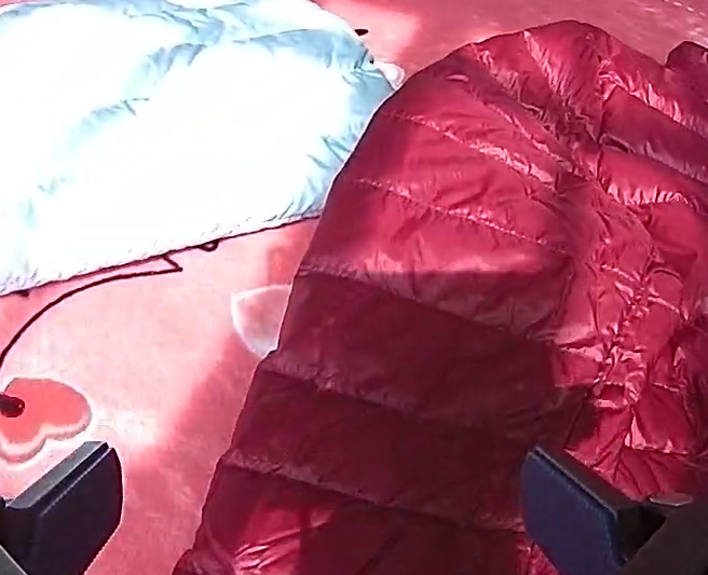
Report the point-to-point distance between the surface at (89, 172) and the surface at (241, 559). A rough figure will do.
22 cm
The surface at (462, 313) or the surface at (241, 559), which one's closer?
the surface at (241, 559)
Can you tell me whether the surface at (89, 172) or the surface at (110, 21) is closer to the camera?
the surface at (89, 172)
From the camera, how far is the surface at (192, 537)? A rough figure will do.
29 cm
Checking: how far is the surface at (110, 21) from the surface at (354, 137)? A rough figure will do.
16 cm
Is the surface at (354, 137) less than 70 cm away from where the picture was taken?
yes
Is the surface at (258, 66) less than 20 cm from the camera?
no
